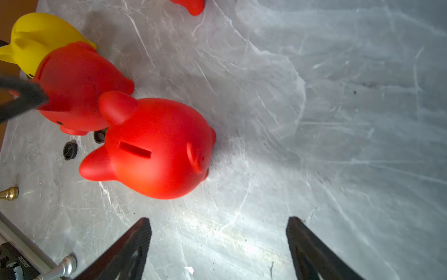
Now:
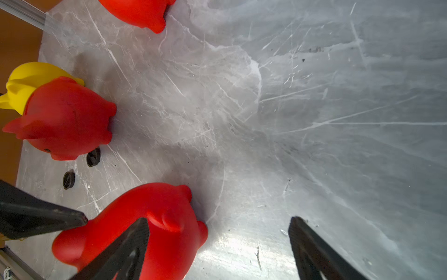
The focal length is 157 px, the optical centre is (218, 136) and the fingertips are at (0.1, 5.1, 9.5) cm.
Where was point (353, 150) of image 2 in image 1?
[386, 195]
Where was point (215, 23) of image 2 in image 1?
[263, 23]
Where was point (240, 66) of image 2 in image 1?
[284, 79]
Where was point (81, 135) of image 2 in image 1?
[97, 113]
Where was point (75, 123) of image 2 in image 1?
[93, 100]
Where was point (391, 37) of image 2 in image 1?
out of view
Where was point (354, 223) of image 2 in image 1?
[372, 260]
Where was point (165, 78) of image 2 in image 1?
[196, 69]
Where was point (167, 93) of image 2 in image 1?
[196, 87]
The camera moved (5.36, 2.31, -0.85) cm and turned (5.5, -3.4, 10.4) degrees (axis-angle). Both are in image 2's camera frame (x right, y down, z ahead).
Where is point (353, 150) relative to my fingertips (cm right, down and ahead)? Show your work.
In image 1: (386, 195)
Lens distortion: small
With the camera's turn undone = (386, 195) rotated by (-5.5, 3.4, -10.4) degrees = (424, 182)
Disparity in x = 424 - 353 = 71 px
Pixels from centre = 424 - 218 = 206 px
Depth = (focal length · move right - pixels from centre · move ahead) / disparity = (157 · 5.36 - 206 · (-0.85)) / 71 = (841.52 - (-175.1)) / 71 = 1016.62 / 71 = 14.3 cm
Right of the camera ≈ 12.3 cm
Down from the camera ≈ 1.1 cm
Offset = (right, down, depth) - fingertips = (12.3, 1.1, 14.3) - (0.1, 5.1, 9.5) = (12.2, -4.0, 4.8) cm
Would closing now pinch that exact spot? no
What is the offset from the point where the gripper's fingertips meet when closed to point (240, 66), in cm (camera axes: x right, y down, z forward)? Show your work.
In image 1: (284, 79)
Lens distortion: small
With the camera's turn undone = (284, 79) rotated by (-5.5, 3.4, -10.4) degrees = (283, 83)
Disparity in x = 283 - 240 = 43 px
Pixels from centre = 283 - 218 = 65 px
Depth = (focal length · move right - pixels from centre · move ahead) / disparity = (157 · 5.36 - 65 · (-0.85)) / 43 = (841.52 - (-55.25)) / 43 = 896.77 / 43 = 20.9 cm
Right of the camera ≈ 2.9 cm
Down from the camera ≈ -8.8 cm
Offset = (right, down, depth) - fingertips = (2.9, -8.8, 20.9) - (0.1, 5.1, 9.5) = (2.8, -13.9, 11.4) cm
Would closing now pinch that exact spot? no
